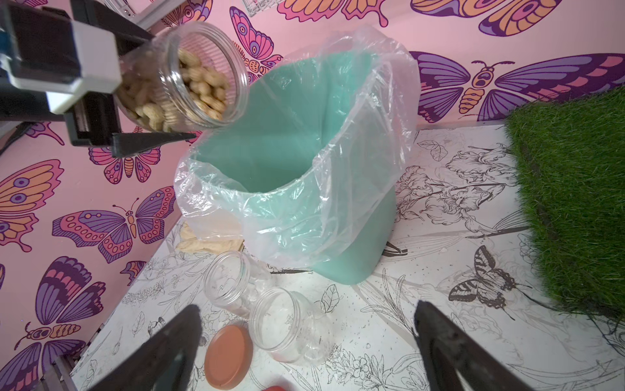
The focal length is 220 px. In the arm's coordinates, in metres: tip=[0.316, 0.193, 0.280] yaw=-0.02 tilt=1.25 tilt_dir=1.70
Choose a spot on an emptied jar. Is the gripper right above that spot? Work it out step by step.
Emptied jar: pixel (237, 281)
Going straight down, the gripper lands at: (395, 382)
Gap right in the image ~ -0.188 m
Gap up in the image ~ 0.105 m
Image right, in the arm's axes = (cos(yaw), sin(yaw)) = (cos(-0.02), sin(-0.02)) = (1.000, -0.020)
Image up, in the arm's axes = (-sin(yaw), cos(yaw)) = (0.020, 1.000)
Move = gap right * image right + gap up * image up = -0.188 * (1.000, -0.020) + 0.105 * (0.020, 1.000) = (-0.186, 0.109) m
Target = tip + move = (0.316, 0.193) + (-0.186, 0.109) = (0.130, 0.302) m
Length of the move = sqrt((-0.186)**2 + 0.109**2) = 0.216 m
Lined up (within 0.02 m)? 0.216 >= 0.02, so no
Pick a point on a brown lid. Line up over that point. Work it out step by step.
Brown lid: pixel (229, 352)
Going straight down, the gripper lands at: (395, 382)
Gap right in the image ~ -0.253 m
Gap up in the image ~ 0.039 m
Image right, in the arm's axes = (cos(yaw), sin(yaw)) = (cos(-0.02), sin(-0.02)) = (1.000, -0.020)
Image up, in the arm's axes = (-sin(yaw), cos(yaw)) = (0.020, 1.000)
Move = gap right * image right + gap up * image up = -0.253 * (1.000, -0.020) + 0.039 * (0.020, 1.000) = (-0.252, 0.044) m
Target = tip + move = (0.316, 0.193) + (-0.252, 0.044) = (0.064, 0.237) m
Length of the move = sqrt((-0.252)**2 + 0.044**2) = 0.256 m
Lined up before the move (within 0.02 m)? 0.256 >= 0.02, so no
